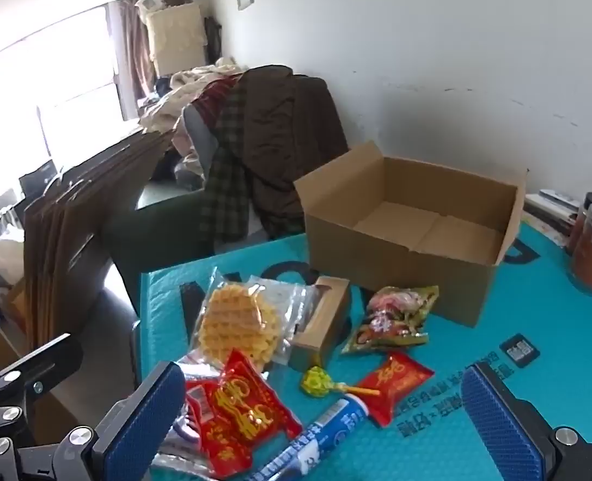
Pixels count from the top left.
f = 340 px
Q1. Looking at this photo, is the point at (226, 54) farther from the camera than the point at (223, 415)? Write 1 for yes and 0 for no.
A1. 1

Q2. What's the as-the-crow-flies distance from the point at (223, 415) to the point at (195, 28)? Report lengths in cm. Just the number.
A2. 308.8

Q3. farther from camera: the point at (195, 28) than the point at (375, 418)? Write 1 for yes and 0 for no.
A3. 1

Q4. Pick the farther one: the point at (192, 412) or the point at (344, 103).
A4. point at (344, 103)

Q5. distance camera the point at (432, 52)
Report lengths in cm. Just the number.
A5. 70.2

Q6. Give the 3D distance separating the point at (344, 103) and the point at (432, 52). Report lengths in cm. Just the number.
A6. 49.2

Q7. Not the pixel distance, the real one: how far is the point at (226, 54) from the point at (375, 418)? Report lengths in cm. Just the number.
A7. 288.3

